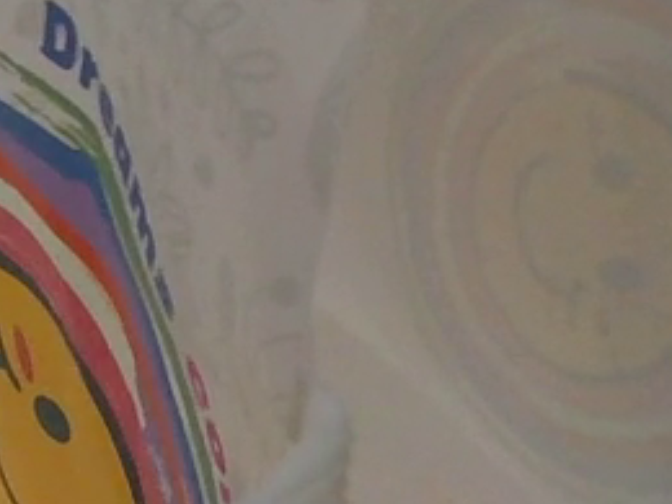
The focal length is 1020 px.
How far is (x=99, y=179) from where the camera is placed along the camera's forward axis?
0.421 feet

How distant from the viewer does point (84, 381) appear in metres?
0.140

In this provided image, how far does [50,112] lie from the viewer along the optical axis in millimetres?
133

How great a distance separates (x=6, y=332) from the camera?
15.3 centimetres

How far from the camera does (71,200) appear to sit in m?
0.133

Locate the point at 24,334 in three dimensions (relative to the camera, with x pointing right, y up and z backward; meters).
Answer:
(-0.047, -0.012, -0.149)

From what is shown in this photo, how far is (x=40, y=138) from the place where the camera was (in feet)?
0.445

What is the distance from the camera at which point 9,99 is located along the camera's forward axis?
0.139 meters

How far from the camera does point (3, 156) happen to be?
0.143 metres

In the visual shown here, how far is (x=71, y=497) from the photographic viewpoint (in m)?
0.150
